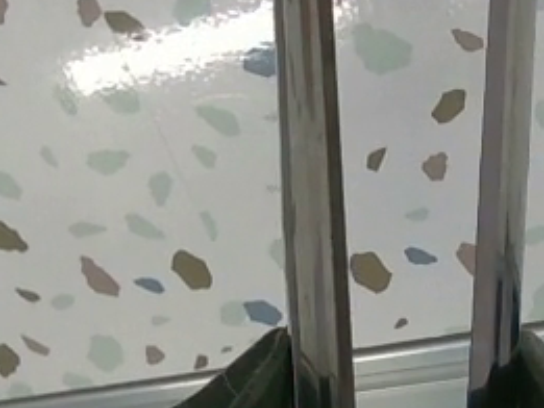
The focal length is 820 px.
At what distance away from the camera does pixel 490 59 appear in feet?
0.821

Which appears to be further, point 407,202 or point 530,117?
point 407,202

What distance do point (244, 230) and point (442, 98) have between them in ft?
0.301

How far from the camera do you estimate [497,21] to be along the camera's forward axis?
0.801ft

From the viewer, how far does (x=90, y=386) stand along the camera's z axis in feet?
1.237

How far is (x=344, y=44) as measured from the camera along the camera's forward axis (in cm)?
26.3

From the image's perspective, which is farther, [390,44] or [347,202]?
[347,202]

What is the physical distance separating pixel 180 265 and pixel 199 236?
0.057 ft

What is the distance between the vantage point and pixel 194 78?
0.284 meters

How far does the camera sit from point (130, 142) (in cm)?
30.4

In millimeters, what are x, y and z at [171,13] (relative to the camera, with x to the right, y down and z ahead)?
(-31, -61, 274)

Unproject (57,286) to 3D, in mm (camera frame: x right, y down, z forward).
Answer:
(-86, 34, 350)

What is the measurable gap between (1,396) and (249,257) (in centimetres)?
15.5

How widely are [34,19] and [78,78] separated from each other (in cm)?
2.3

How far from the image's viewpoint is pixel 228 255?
0.319 metres

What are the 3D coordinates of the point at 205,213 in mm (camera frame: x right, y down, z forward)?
(-24, 4, 312)

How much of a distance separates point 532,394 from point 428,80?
16.6 centimetres

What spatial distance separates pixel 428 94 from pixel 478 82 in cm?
1.7

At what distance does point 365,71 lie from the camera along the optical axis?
266 mm

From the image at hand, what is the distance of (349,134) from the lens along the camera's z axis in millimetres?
279

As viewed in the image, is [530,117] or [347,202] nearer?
[530,117]
